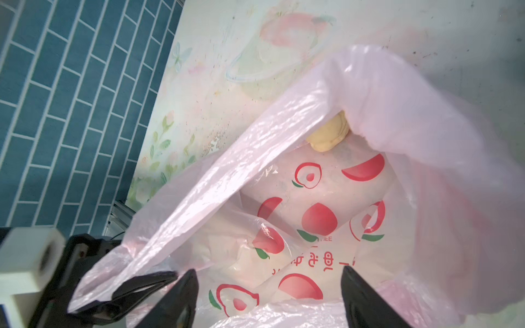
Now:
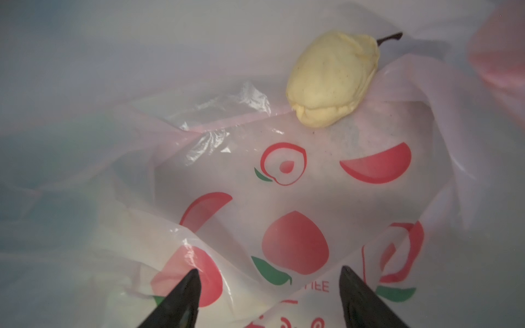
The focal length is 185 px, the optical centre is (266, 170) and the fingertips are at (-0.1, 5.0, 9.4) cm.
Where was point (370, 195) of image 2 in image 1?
[360, 188]
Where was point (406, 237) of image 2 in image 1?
[376, 209]
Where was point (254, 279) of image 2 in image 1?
[300, 240]
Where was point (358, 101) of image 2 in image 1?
[344, 134]
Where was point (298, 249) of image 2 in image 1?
[321, 223]
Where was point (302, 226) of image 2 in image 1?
[322, 210]
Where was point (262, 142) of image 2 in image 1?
[294, 164]
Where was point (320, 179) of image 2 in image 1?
[330, 182]
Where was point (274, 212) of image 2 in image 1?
[306, 204]
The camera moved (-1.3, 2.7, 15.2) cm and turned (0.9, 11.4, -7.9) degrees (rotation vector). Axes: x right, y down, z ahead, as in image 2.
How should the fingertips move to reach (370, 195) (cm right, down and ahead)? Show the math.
In image 1: (360, 188)
Lens distortion: small
With the camera's turn undone = (360, 188) rotated by (-0.9, -11.4, 7.9) degrees = (314, 199)
Disparity in x = 314 - 370 = -56 px
Pixels from centre = 314 - 266 = 48 px
Depth = (focal length * move right - pixels from centre * move ahead) / disparity = (185 * (-1.3) - 48 * 15.2) / (-56) = (-240.5 - 729.6) / (-56) = -970.1 / (-56) = 17.3 cm
Right of the camera = (x - centre x) * depth / focal length = (370 - 266) * 17.3 / 185 = 9.7 cm
Down from the camera = (y - centre y) * depth / focal length = (195 - 170) * 17.3 / 185 = 2.3 cm
From the fingertips = (right, down, depth) - fingertips = (9.7, 2.3, 17.3) - (-0.1, 5.0, 9.4) = (9.8, -2.7, 7.9) cm
Between the fingers? no
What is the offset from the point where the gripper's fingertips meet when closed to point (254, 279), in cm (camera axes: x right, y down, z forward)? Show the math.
In image 1: (300, 240)
Lens distortion: small, but non-square pixels can throw off triangulation
Estimated depth ~ 18.3 cm
Right of the camera ~ -1.1 cm
Down from the camera ~ 10.1 cm
From the fingertips = (right, down, depth) - fingertips = (-1.1, 10.1, 18.3) - (-0.1, 5.0, 9.4) = (-1.0, 5.1, 8.9) cm
Between the fingers? no
